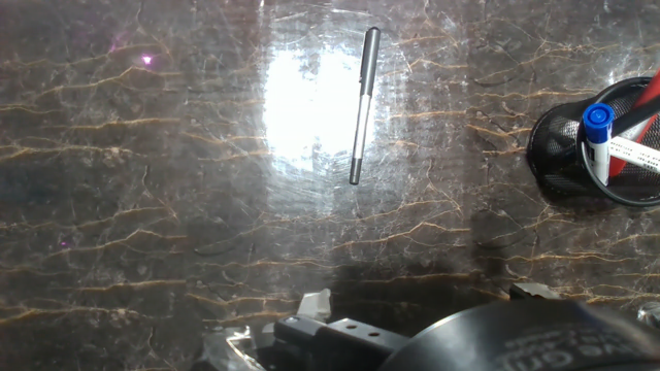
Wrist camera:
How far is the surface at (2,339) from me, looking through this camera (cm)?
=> Roughly 42.9 cm.
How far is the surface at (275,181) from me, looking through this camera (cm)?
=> Roughly 42.4 cm.
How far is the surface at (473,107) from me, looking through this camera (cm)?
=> Roughly 42.2 cm.
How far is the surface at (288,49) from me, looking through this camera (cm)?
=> Roughly 42.2 cm.
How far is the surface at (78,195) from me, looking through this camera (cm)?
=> Roughly 42.5 cm.
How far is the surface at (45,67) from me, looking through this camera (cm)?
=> Roughly 42.2 cm.
